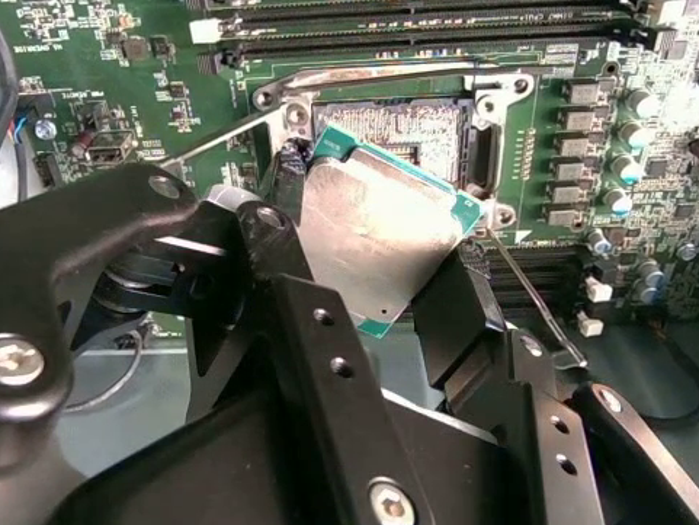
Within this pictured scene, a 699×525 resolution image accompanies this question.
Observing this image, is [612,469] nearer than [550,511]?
No

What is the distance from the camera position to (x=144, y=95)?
0.213 metres

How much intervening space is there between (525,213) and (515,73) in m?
0.062

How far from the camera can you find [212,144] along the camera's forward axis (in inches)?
8.74

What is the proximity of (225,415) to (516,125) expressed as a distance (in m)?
0.182

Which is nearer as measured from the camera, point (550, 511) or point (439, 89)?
point (550, 511)

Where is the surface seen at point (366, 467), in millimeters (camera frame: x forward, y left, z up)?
(67, -2, -24)

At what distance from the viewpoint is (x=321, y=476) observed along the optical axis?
6.6cm

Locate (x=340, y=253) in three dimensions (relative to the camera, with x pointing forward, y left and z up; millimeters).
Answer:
(147, 2, 2)

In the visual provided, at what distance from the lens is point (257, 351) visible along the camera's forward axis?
0.092 m

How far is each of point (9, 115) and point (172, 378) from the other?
5.18 inches

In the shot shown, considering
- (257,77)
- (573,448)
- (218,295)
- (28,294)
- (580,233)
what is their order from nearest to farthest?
1. (28,294)
2. (573,448)
3. (218,295)
4. (257,77)
5. (580,233)

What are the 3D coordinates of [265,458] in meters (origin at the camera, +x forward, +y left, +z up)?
(0.070, 0.010, -0.024)

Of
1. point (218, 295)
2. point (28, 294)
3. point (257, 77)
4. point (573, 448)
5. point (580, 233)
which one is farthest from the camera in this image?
point (580, 233)

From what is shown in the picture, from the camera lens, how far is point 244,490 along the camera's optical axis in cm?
6.5

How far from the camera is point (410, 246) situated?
145 millimetres

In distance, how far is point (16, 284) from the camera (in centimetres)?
7.1

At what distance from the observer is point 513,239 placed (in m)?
0.251

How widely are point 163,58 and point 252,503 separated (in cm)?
18.1

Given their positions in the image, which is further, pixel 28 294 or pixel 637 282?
pixel 637 282

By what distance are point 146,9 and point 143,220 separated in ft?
0.437

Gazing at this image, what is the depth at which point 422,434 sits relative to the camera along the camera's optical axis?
0.286 ft

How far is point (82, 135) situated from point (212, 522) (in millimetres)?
193
